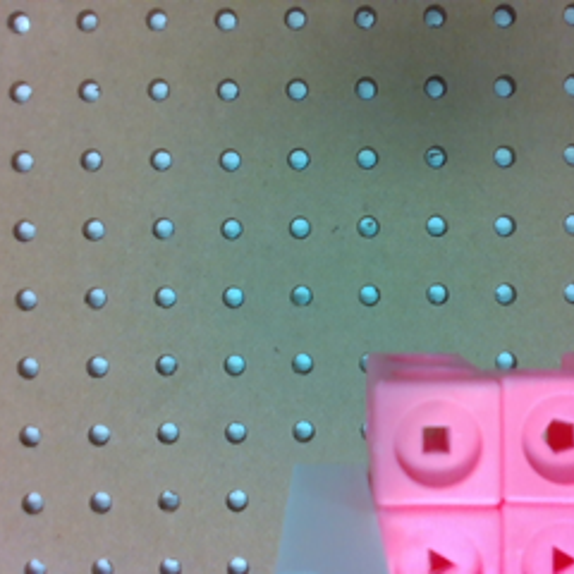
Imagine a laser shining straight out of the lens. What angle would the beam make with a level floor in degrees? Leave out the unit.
84
